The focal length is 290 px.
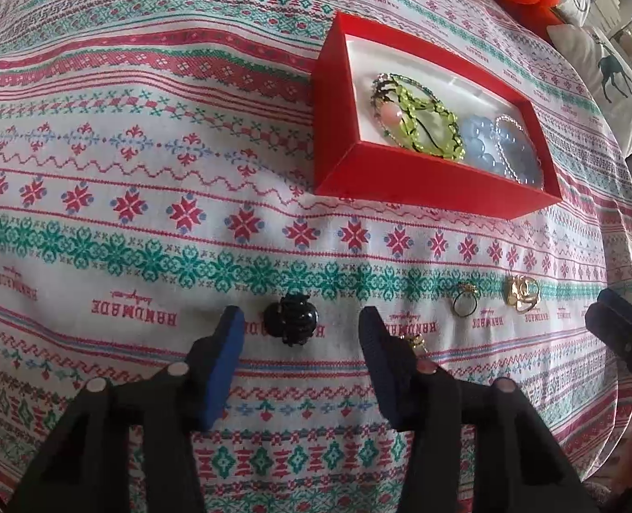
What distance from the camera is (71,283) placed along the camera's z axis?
0.092m

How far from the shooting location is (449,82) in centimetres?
15.2

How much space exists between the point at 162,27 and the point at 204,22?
1.21 inches

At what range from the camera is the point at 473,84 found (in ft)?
0.511

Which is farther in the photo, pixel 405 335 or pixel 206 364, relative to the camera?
pixel 405 335

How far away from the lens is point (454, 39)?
0.768ft

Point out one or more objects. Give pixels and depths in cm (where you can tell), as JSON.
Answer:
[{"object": "blue bead bracelet", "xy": [497, 149]}, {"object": "thin ring", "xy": [465, 302]}, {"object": "gold knot ring", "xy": [520, 293]}, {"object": "green bead bracelet", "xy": [423, 118]}, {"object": "red box", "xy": [432, 182], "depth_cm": 13.3}]

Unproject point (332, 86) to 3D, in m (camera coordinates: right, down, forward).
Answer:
(0.009, -0.084, 0.124)

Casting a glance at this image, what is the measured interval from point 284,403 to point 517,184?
168 mm

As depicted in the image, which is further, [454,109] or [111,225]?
[454,109]

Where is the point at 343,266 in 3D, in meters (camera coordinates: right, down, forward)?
(0.014, 0.005, 0.143)

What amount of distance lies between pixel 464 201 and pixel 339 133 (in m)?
0.093

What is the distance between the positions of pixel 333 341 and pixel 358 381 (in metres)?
0.025

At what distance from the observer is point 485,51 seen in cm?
24.8

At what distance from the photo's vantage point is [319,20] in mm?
164

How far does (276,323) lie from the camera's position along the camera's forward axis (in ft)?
0.404

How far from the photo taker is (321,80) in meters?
0.143

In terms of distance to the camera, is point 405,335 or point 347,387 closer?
point 347,387
